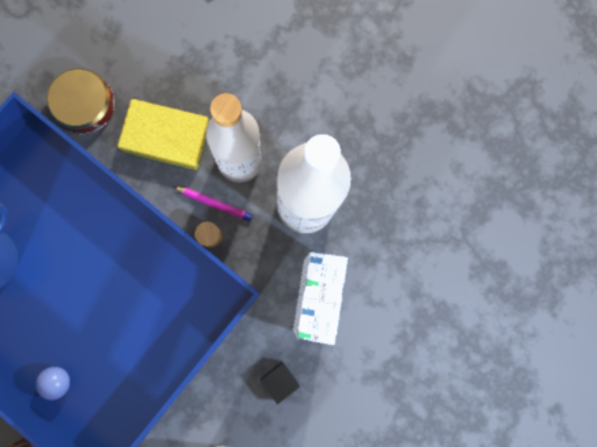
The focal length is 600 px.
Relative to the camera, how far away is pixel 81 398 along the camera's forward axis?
76.8cm

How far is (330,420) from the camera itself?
30.69 inches

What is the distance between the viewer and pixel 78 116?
0.78m

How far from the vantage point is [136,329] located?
30.74 inches

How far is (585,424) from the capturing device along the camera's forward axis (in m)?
0.79

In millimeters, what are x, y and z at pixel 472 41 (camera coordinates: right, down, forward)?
(242, -254, 849)

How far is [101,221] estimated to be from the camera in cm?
79.6

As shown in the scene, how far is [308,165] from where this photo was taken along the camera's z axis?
52.1 cm

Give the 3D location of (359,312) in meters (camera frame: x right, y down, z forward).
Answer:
(0.079, 0.117, 0.797)

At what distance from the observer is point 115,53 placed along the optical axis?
0.83 metres

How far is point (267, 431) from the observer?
2.542 ft

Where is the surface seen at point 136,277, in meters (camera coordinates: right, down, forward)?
(-0.214, 0.071, 0.789)
